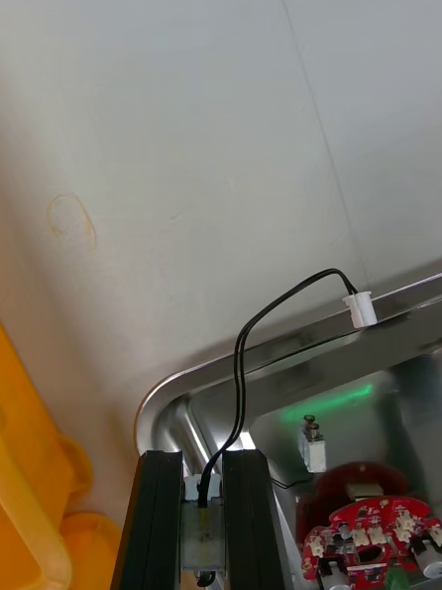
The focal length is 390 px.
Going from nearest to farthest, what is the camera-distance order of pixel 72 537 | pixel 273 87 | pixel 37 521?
1. pixel 37 521
2. pixel 273 87
3. pixel 72 537

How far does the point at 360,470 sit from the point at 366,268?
13.3 centimetres

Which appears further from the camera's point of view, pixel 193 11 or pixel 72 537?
pixel 72 537

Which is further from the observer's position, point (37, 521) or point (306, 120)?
point (306, 120)

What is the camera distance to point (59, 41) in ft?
0.601

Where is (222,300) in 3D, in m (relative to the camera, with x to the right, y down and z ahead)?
(0.001, 0.003, 0.223)

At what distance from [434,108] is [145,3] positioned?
0.159 metres

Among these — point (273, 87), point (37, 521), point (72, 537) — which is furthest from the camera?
point (72, 537)

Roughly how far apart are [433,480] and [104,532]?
0.711 feet

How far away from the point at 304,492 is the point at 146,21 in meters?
0.289

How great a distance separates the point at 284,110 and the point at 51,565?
248 mm

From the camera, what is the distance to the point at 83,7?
0.591 ft

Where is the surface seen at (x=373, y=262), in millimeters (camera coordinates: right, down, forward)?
(87, -19, 224)

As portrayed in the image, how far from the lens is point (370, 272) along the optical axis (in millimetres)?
225

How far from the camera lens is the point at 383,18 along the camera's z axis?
192 mm

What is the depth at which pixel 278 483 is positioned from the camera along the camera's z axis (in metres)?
0.256

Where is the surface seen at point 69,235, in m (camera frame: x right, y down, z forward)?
(-0.082, -0.032, 0.208)

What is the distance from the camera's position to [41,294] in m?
0.215

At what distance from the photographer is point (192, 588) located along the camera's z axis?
27.7 centimetres

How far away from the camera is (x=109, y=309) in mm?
221

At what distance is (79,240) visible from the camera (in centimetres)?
20.9

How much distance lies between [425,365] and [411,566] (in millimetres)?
144

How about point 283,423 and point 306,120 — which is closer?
point 306,120
